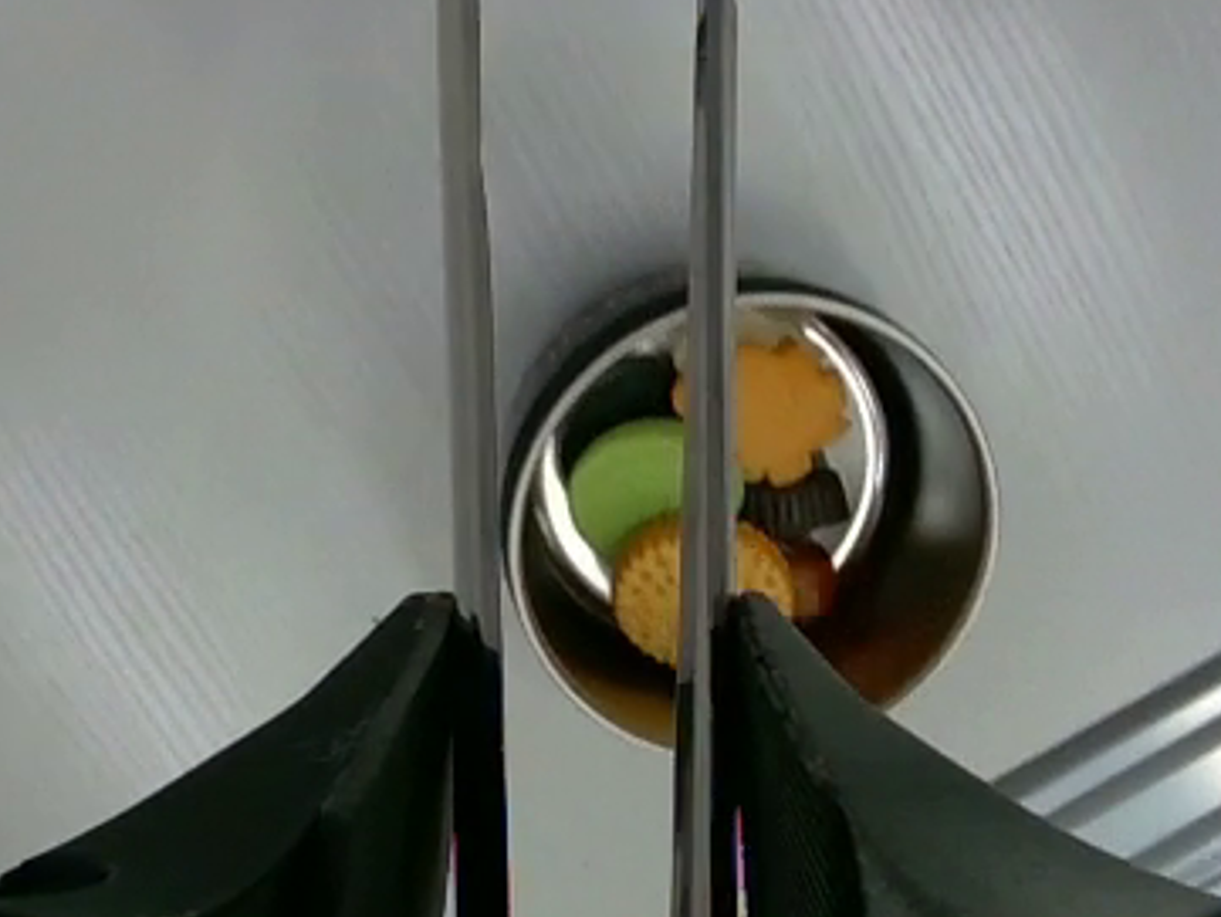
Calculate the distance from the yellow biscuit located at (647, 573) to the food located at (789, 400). approximately 57 mm
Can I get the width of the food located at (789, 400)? approximately 28 mm
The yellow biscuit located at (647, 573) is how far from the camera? approximately 340 mm
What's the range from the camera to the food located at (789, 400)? approximately 332 mm
